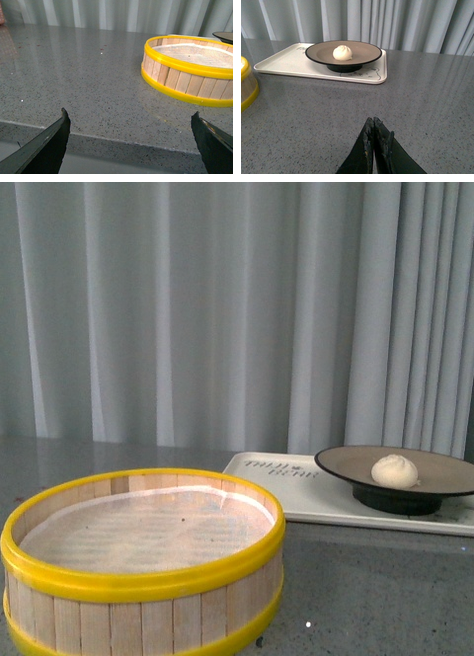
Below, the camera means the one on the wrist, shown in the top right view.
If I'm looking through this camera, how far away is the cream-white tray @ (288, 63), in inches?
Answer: Roughly 18.3 in
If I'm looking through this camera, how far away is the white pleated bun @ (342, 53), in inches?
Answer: Roughly 16.5 in
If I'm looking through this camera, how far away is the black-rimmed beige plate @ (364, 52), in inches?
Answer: Roughly 18.9 in
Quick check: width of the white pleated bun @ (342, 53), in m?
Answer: Roughly 0.057 m
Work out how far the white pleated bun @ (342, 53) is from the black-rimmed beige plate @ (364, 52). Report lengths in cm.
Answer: Roughly 9.3 cm
